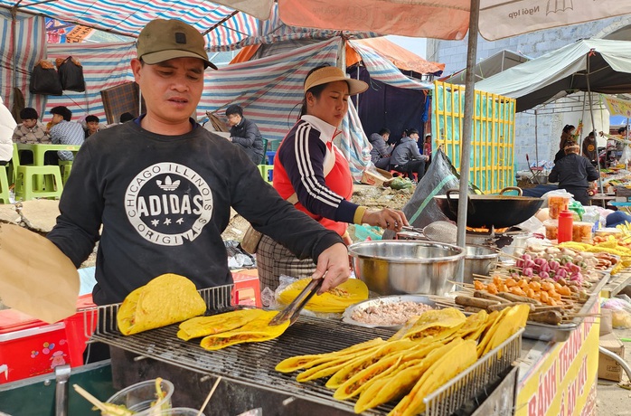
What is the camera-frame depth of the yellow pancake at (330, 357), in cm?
125.2
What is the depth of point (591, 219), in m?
5.098
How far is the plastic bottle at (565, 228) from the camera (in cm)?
408.6
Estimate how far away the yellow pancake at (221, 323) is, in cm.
152.6
